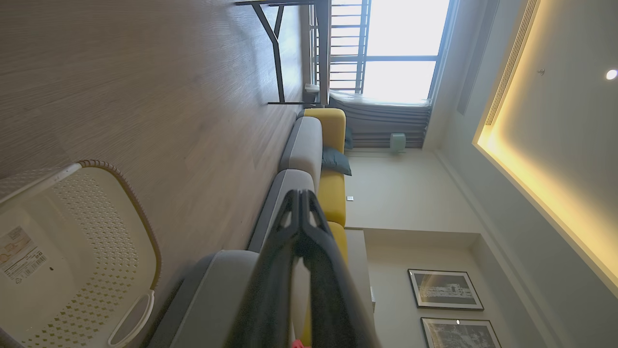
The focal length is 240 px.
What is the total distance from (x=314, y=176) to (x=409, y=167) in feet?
6.588

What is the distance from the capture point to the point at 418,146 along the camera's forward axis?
3897 millimetres

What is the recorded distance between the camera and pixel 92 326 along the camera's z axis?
1.281 feet

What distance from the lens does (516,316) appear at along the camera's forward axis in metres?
1.893

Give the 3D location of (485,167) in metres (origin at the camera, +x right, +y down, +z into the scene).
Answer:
(2.071, 0.013, 2.689)

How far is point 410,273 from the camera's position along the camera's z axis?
2413 mm

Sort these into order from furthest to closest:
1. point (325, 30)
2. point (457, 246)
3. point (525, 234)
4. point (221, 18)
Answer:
point (457, 246)
point (525, 234)
point (325, 30)
point (221, 18)

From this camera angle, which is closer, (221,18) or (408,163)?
(221,18)

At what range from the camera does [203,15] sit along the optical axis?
2.951ft

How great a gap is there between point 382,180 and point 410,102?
1317 mm

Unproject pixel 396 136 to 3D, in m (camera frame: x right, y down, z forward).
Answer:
(1.387, -0.471, 3.665)

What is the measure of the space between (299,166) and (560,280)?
2217 mm

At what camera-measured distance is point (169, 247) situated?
73.9cm

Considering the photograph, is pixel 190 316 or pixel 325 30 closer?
pixel 190 316

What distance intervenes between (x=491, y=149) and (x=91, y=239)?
3314 mm

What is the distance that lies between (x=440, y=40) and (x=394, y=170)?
1.898 m

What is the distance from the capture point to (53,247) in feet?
1.316

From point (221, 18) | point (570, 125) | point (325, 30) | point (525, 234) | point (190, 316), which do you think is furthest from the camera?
point (525, 234)

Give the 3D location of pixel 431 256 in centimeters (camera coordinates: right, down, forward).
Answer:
(138.3, 99.7, 258.2)

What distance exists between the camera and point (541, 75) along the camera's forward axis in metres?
1.940

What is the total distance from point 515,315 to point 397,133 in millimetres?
2580

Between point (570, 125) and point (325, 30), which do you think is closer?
point (325, 30)

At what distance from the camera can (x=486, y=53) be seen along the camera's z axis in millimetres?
2715
